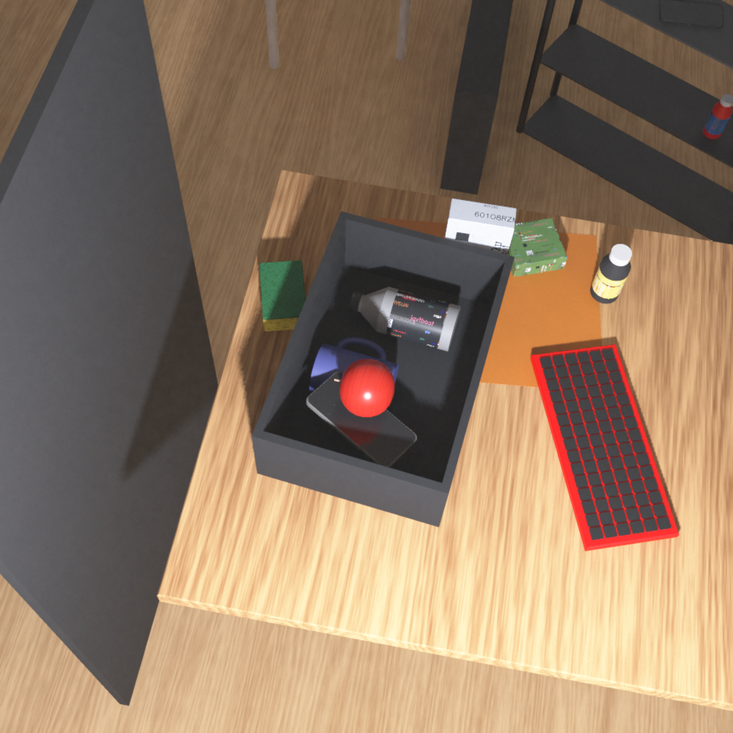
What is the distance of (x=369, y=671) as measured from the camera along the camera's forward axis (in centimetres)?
210.3

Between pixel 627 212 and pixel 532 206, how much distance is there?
0.862ft

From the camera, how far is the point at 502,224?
1397 millimetres

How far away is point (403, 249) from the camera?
146.5cm

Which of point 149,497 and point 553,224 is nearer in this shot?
point 553,224

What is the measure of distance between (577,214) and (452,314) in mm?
1417

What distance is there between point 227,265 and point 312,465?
1.397m

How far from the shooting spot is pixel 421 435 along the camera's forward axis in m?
1.407

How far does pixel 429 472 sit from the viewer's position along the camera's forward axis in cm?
137.9

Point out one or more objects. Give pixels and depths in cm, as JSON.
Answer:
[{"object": "bottle", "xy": [611, 274], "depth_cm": 146.9}, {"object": "phone", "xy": [360, 430], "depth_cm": 132.3}]

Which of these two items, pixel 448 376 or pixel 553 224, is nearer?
pixel 448 376

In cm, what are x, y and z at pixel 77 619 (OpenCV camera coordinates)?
(-46.3, 40.4, 159.3)

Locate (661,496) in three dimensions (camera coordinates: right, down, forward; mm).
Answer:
(404, 178, 1363)

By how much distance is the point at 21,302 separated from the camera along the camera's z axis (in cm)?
116.2

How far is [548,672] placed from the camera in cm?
126.6

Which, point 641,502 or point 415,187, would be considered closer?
point 641,502

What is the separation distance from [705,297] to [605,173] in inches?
52.31

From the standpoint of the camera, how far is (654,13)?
7.710 ft
